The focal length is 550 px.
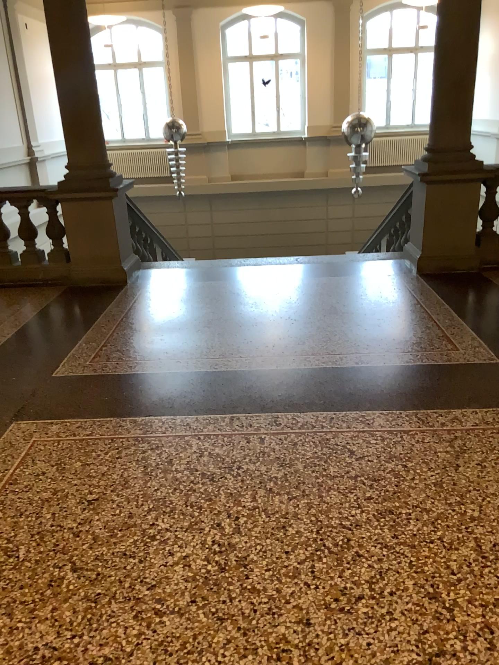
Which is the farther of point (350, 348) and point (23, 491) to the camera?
point (350, 348)

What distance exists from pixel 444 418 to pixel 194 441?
4.06 feet

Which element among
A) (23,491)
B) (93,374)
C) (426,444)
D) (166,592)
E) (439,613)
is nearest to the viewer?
(439,613)

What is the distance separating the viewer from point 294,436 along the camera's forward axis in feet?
8.77

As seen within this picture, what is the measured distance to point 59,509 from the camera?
88.1 inches

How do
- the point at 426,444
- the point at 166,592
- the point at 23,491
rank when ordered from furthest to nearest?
the point at 426,444
the point at 23,491
the point at 166,592

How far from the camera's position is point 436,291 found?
15.1 feet

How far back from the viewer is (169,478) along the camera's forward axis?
241 cm

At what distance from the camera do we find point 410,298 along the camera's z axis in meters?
4.45

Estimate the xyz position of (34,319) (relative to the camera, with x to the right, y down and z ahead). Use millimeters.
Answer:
(-1733, -46, 4453)

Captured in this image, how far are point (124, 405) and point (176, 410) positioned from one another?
1.02 ft

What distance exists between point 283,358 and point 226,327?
0.71m

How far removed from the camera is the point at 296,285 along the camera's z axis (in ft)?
16.1

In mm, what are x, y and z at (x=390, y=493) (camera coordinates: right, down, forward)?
(573, 682, 2232)

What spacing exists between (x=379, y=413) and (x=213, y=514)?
109cm

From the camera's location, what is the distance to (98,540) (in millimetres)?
2062

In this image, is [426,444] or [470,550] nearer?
[470,550]

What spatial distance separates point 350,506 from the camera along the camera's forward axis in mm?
2176

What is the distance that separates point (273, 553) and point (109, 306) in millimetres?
3174

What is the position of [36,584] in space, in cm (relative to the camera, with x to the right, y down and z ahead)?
(-73, 89, 189)

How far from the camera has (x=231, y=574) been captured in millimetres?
1883

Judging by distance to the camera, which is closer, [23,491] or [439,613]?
[439,613]

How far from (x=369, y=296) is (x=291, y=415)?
1.99 m
